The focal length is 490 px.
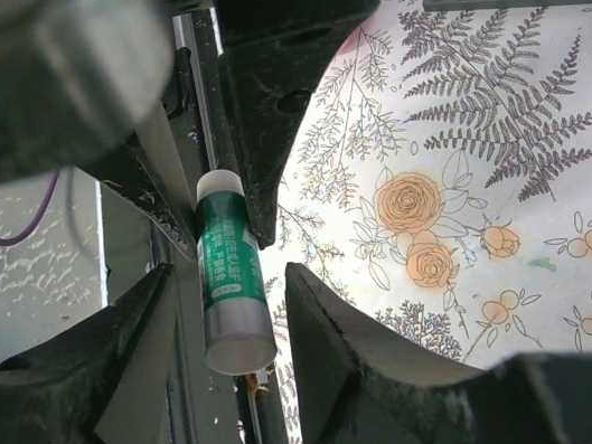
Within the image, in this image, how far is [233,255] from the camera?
0.472 ft

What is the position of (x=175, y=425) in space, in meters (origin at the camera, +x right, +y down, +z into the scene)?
(-0.090, 0.150, 0.350)

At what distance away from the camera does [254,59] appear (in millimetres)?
81

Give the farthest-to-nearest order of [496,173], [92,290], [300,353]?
[92,290], [496,173], [300,353]

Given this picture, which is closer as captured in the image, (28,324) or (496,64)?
(496,64)

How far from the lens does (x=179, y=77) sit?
44.0 cm

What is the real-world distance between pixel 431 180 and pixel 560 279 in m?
0.087

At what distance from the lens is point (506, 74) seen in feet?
0.996

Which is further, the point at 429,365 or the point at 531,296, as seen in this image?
the point at 531,296

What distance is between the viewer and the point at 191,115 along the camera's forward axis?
0.421 metres

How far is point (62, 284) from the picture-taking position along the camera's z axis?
446mm

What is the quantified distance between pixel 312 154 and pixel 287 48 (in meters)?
0.273

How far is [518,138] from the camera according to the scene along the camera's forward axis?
0.292 meters

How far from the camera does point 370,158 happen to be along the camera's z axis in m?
0.331

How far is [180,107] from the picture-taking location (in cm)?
42.9

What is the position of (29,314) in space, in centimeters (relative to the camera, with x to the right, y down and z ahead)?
(-27.0, 9.5, 45.9)

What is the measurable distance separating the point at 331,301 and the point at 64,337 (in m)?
0.055

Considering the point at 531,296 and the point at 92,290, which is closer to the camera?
the point at 531,296

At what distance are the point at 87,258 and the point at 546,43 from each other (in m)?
0.394

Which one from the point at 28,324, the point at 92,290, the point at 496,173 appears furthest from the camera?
the point at 28,324

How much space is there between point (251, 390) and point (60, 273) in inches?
9.41

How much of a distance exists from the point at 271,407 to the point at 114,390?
0.272m

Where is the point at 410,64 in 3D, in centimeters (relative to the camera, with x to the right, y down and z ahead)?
(7.5, -10.6, 33.4)
